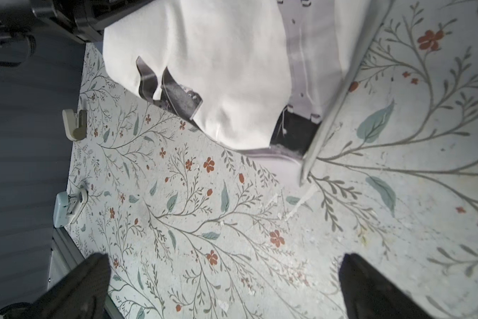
Quick sanity check: is the floral worktop covering at 439,189 closer than 32 cm to the end effector tips?
A: Yes
B: No
A: Yes
